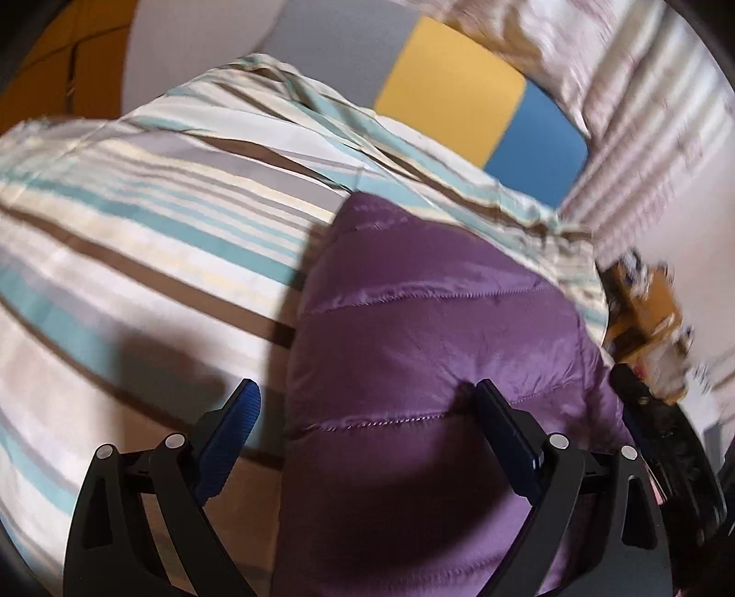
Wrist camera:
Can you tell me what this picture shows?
A robot gripper is positioned over a purple quilted item lying on a striped bed cover, with a grey, yellow and blue object and pale, gathered fabric in the background.
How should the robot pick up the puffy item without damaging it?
Pinch a fold gently, without snagging
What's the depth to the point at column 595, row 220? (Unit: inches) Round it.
39
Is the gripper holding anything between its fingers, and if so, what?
Nothing appears gripped; the fingers are open
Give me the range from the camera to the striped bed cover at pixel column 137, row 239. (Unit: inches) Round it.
7
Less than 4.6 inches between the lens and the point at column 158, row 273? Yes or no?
No.
